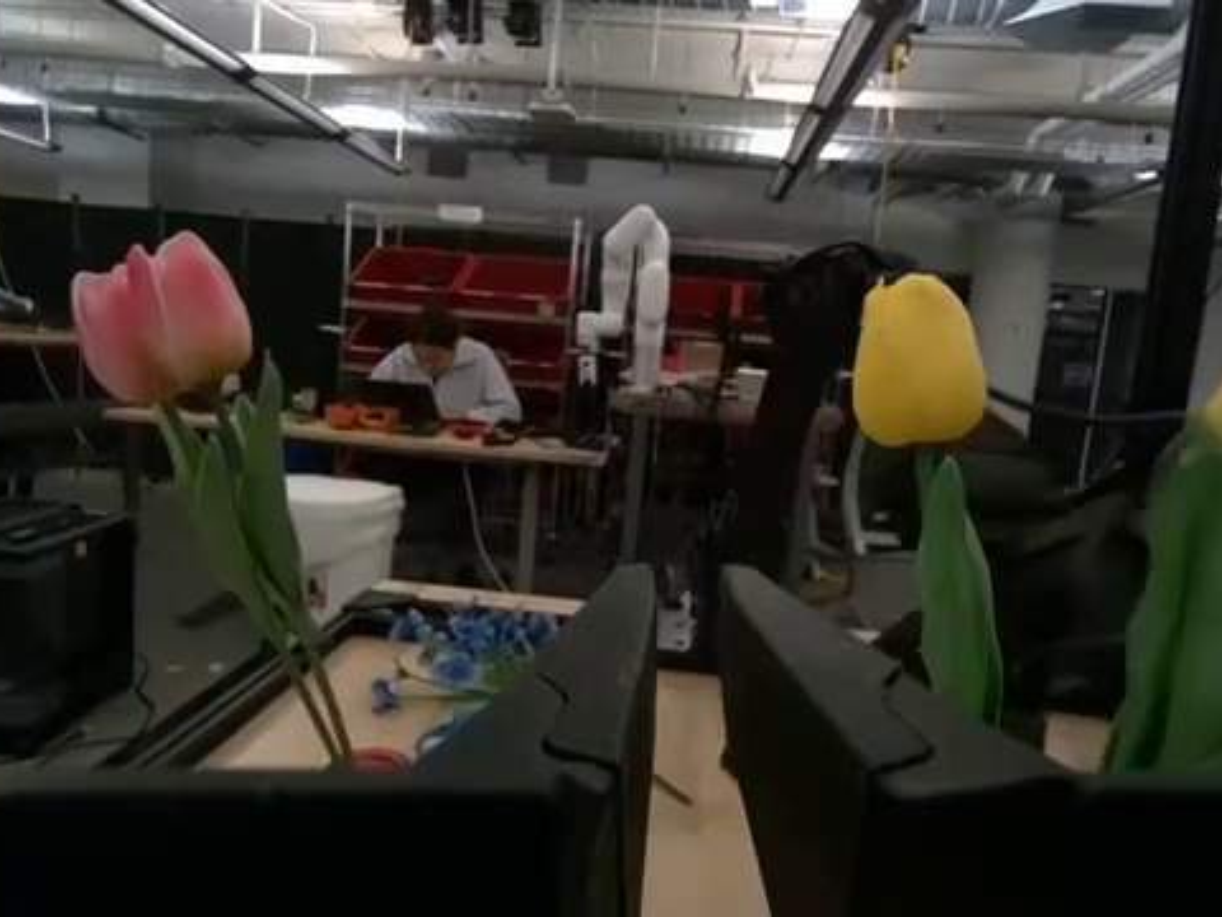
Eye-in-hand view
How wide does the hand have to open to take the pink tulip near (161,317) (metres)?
Just about 0.052 m.

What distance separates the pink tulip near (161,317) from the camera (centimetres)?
Roughly 25.6 cm.

